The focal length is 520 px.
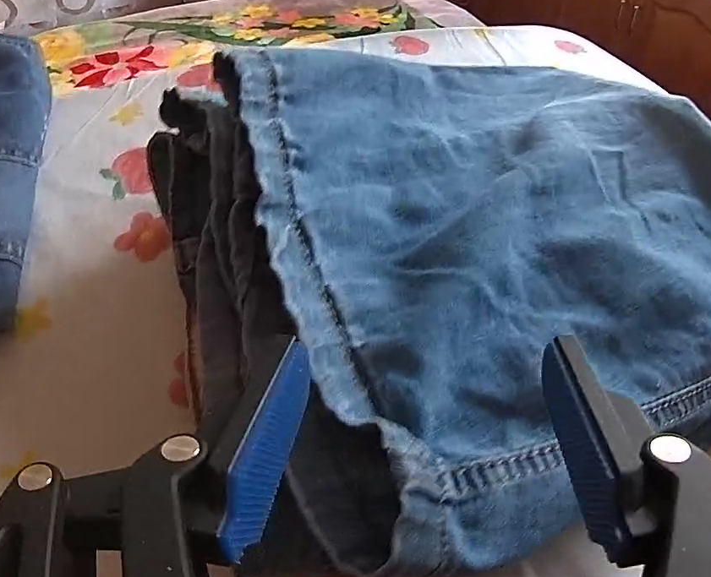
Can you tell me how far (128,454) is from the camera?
6.86 inches

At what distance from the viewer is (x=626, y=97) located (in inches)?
10.20

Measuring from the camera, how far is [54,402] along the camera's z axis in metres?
0.184

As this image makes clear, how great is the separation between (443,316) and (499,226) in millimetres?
51

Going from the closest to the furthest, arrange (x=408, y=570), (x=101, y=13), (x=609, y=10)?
(x=408, y=570)
(x=609, y=10)
(x=101, y=13)

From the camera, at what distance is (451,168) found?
0.201m

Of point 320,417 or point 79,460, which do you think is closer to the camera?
point 320,417

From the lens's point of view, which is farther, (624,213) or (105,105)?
(105,105)

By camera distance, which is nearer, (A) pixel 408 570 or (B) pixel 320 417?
(A) pixel 408 570

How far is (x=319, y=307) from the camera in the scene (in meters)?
0.150

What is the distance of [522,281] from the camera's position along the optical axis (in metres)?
0.175

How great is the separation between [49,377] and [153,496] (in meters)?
0.155

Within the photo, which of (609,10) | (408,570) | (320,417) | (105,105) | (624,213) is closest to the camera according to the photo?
(408,570)

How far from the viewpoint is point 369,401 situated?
13.5cm

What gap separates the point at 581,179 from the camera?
208 millimetres

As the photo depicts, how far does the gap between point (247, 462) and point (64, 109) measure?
0.341 m

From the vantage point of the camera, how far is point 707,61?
3.480 ft

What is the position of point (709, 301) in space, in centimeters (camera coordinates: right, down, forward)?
(14.2, 0.9, 17.7)

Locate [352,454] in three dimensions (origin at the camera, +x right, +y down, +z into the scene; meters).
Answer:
(-0.001, 0.042, 0.128)

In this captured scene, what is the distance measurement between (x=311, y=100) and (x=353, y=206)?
5.6 centimetres

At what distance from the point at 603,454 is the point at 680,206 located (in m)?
0.199

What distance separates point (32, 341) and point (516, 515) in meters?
0.203

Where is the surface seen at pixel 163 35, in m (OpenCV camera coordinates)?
(-0.473, -0.575, 1.072)
